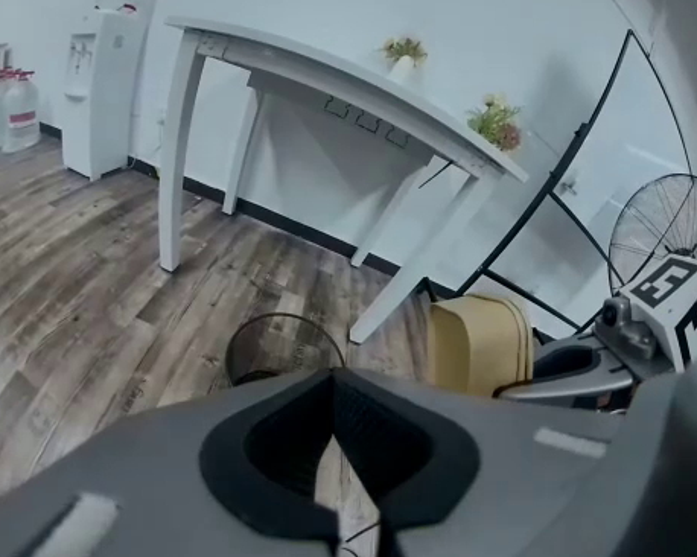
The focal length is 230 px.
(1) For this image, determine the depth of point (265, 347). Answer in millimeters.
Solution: Roughly 695 millimeters.
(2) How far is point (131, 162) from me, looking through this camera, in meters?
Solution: 0.907 meters.
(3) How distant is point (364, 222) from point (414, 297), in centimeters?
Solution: Somewhere around 53.3 centimeters.
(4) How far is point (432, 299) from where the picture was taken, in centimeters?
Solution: Roughly 126.3 centimeters from the viewpoint.
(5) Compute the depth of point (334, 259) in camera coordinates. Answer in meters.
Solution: The camera is 1.233 meters from point (334, 259).
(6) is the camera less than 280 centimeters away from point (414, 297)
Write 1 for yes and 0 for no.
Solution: 1
